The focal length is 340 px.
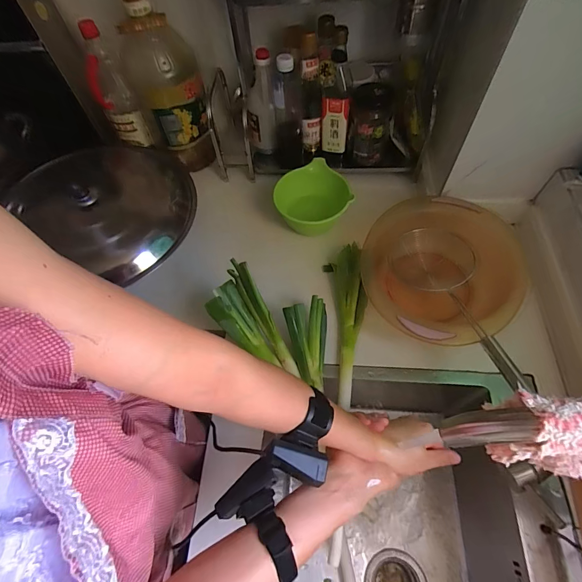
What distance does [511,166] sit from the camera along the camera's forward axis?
2.037ft

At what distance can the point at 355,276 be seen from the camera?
0.667 metres

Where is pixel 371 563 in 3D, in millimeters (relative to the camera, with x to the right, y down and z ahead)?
(150, 509, 633)

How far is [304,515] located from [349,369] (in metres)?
0.263

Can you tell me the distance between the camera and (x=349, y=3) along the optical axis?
1.941ft

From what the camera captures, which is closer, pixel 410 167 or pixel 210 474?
pixel 210 474

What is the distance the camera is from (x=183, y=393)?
12.44 inches

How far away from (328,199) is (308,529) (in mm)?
596

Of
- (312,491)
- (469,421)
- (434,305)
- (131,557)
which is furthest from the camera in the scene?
(434,305)

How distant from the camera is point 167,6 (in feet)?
2.626

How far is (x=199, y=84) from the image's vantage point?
0.722m

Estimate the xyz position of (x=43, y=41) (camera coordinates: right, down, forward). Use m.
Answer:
(-0.490, -0.493, 0.670)

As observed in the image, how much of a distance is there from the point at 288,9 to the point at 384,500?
945mm

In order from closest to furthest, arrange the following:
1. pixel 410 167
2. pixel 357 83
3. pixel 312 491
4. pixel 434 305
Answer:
pixel 312 491 < pixel 434 305 < pixel 357 83 < pixel 410 167

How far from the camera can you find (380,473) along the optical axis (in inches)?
16.39

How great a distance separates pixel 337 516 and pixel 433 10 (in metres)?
0.773

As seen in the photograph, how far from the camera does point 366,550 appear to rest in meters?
0.640

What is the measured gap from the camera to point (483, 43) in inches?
23.58

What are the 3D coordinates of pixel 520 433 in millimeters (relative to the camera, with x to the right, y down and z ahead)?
(154, 95, 226)

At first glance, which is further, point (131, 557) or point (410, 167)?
point (410, 167)

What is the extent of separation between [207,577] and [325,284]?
490 mm

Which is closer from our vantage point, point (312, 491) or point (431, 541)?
point (312, 491)

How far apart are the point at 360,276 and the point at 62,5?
0.825 m
